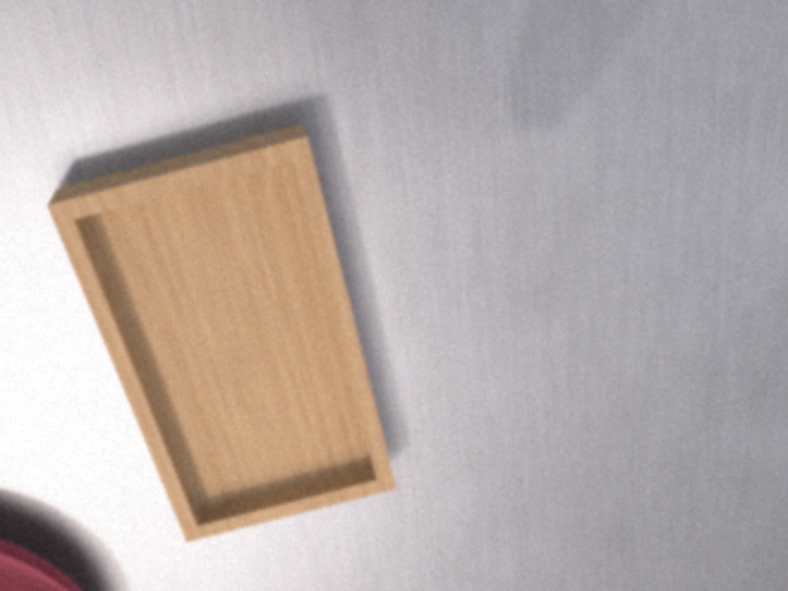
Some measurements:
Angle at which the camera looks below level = 64 deg
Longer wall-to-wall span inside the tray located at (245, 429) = 0.108 m
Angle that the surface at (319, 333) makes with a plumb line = 90 deg
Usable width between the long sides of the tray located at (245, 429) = 0.060 m
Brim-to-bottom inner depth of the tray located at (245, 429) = 0.009 m
